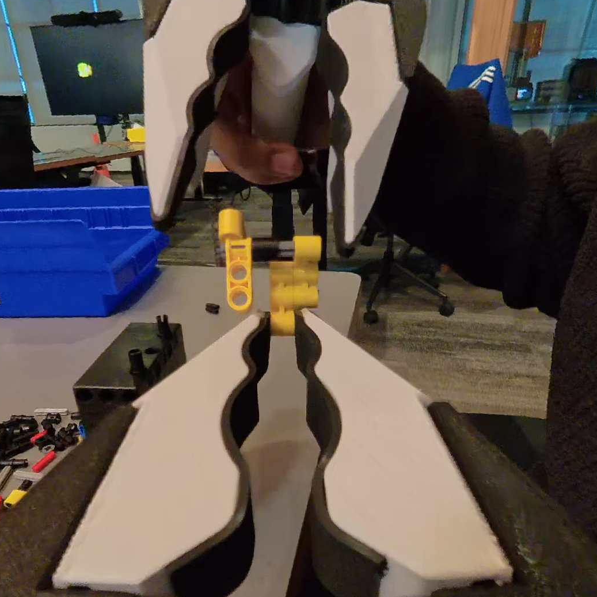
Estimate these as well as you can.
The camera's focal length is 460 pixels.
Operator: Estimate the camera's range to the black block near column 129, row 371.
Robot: About 16.6 centimetres.
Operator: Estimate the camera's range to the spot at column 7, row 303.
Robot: About 47.8 centimetres.
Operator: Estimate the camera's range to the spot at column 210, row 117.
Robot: About 16.9 centimetres.
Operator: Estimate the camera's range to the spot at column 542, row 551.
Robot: About 6.4 centimetres.
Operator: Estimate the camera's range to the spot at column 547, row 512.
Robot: About 7.0 centimetres.
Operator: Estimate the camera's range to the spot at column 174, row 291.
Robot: About 55.8 centimetres.
